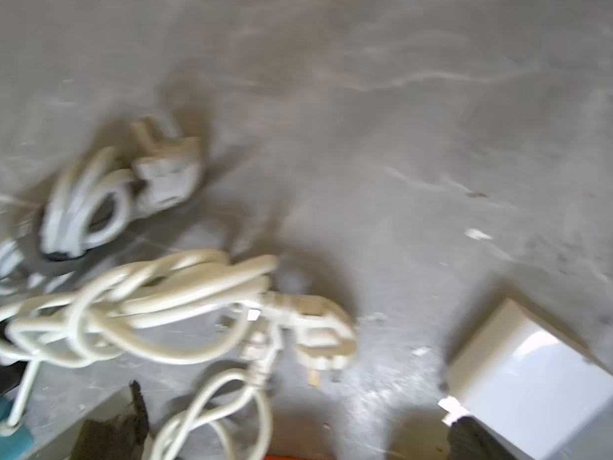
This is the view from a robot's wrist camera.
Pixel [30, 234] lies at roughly 7.1 inches from the camera.
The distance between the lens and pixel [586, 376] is 5.8 inches.
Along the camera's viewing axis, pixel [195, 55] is 7.3 inches out.
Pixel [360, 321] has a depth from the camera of 7.6 inches.
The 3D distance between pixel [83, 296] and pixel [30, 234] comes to 2.3 inches.
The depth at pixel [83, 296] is 6.3 inches.
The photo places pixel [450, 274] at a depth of 7.0 inches.
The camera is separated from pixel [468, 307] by 7.1 inches.
